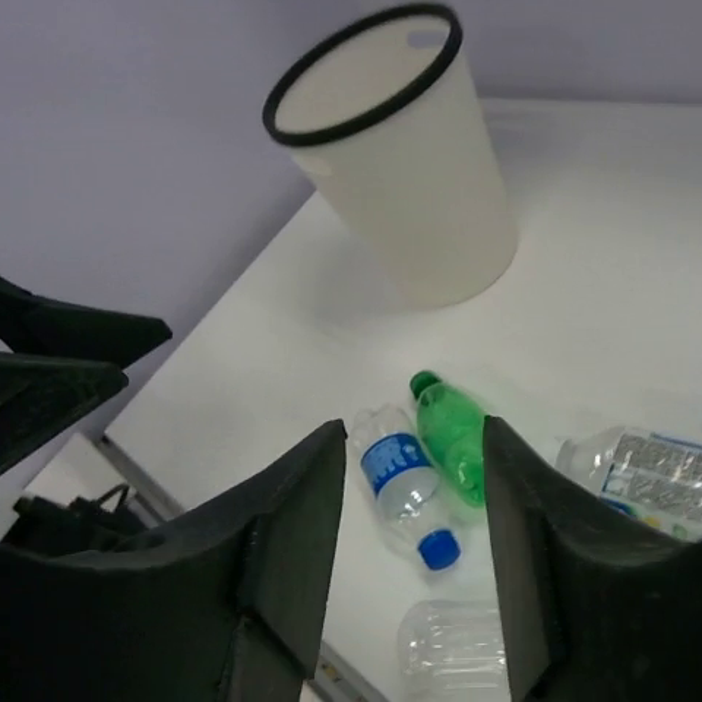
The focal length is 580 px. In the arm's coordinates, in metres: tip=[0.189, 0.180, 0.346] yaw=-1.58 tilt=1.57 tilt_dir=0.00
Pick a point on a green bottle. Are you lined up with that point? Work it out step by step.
Green bottle: at (449, 424)
Where the gripper would land if lowered straight down: (614, 674)
Offset right in the image ≈ -0.090 m
Offset up in the image ≈ 0.182 m
Image right, in the arm's axes = (cos(yaw), sin(yaw)) = (cos(-1.58), sin(-1.58)) = (-0.009, -1.000)
Image up, in the arm's axes = (-sin(yaw), cos(yaw)) = (1.000, -0.009)
Move = offset right × image right + offset up × image up = -0.090 × (-0.009, -1.000) + 0.182 × (1.000, -0.009) = (0.183, 0.088) m
Goal = tip + move = (0.189, 0.180) + (0.183, 0.088) = (0.372, 0.268) m
Length of the move = √(0.183² + 0.088²) = 0.203 m
Lined up (within 0.02 m)? 0.203 ≥ 0.02, so no
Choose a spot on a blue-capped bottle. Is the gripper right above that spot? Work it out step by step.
Blue-capped bottle: at (399, 474)
Where the gripper would land if lowered straight down: (614, 674)
Offset right in the image ≈ -0.134 m
Offset up in the image ≈ 0.146 m
Image right, in the arm's axes = (cos(yaw), sin(yaw)) = (cos(-1.58), sin(-1.58)) = (-0.009, -1.000)
Image up, in the arm's axes = (-sin(yaw), cos(yaw)) = (1.000, -0.009)
Move = offset right × image right + offset up × image up = -0.134 × (-0.009, -1.000) + 0.146 × (1.000, -0.009) = (0.147, 0.133) m
Goal = tip + move = (0.189, 0.180) + (0.147, 0.133) = (0.336, 0.313) m
Length of the move = √(0.147² + 0.133²) = 0.198 m
Lined up (within 0.02 m)? 0.198 ≥ 0.02, so no
